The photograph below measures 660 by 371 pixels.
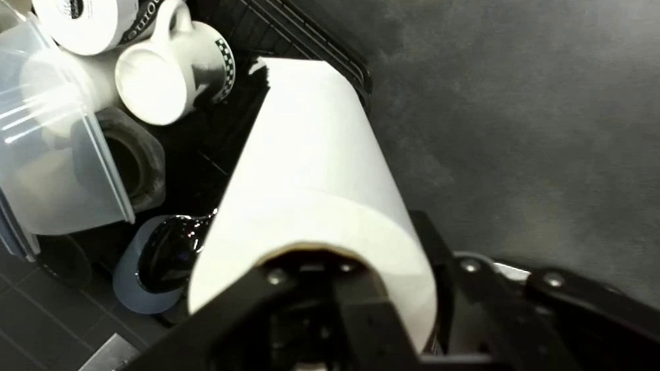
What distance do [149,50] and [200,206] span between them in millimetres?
207

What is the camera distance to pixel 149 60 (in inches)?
15.82

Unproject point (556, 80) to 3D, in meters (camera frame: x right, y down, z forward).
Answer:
(0.203, -0.094, 0.452)

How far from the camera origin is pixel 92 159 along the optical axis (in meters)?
0.361

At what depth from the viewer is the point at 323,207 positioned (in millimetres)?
126

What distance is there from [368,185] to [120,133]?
0.322 meters

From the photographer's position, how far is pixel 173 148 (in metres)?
0.474

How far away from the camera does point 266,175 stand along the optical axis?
0.142 meters

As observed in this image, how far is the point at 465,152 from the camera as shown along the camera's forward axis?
0.504 meters

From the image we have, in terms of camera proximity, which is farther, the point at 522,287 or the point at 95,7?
the point at 95,7

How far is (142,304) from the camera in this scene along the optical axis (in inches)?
21.29

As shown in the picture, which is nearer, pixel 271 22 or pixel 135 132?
pixel 135 132

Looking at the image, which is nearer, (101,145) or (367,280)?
(367,280)

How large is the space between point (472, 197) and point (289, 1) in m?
0.273

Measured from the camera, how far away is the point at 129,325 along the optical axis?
0.567 meters

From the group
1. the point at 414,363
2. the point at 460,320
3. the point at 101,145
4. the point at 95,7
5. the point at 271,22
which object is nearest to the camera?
the point at 414,363

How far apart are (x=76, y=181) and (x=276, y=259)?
31.4cm

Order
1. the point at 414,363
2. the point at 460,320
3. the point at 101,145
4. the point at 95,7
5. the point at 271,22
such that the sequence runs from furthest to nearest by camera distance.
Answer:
the point at 271,22, the point at 95,7, the point at 101,145, the point at 460,320, the point at 414,363

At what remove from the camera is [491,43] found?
45.4 centimetres

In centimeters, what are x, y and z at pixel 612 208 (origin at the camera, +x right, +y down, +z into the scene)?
(27.2, 2.3, 48.8)

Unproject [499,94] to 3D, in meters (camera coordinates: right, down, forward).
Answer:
(0.159, -0.086, 0.470)

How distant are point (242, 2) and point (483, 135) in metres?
0.267

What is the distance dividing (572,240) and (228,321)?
0.495 m
